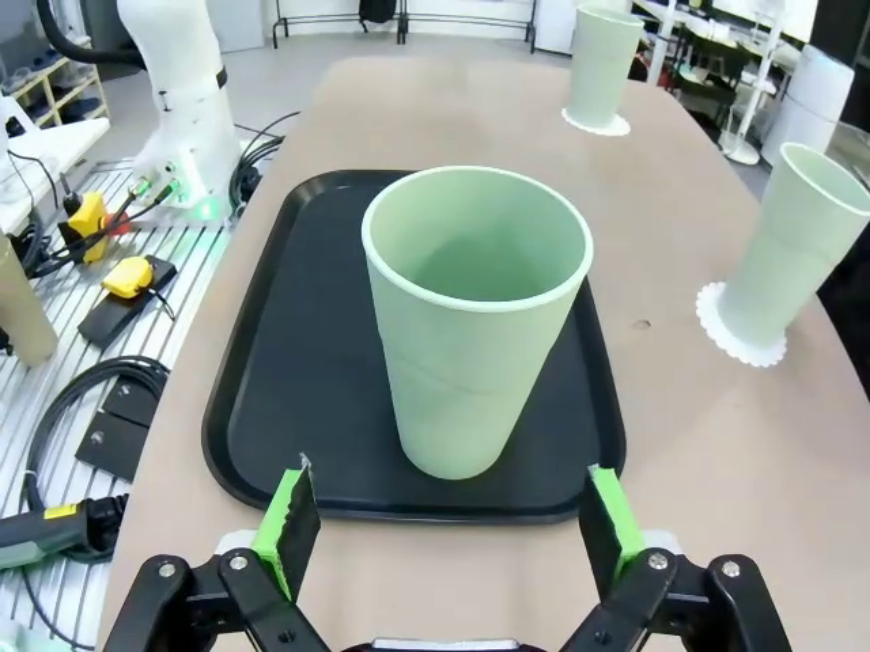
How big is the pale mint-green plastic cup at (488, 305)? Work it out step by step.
Real size ~ 13.0 cm
Edge pixels: (463, 167), (511, 431)
Size in the image = sqrt((511 - 463)**2 + (431 - 167)**2) = 268 px
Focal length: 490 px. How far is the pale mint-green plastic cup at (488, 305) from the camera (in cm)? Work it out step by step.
Depth = focal length * real size / size in the image = 490 * 13.0 / 268 = 23.8 cm
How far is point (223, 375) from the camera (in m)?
0.307
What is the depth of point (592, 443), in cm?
30.0
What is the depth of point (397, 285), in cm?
15.9
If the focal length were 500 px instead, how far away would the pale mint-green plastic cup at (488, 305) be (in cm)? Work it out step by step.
Depth = focal length * real size / size in the image = 500 * 13.0 / 268 = 24.3 cm
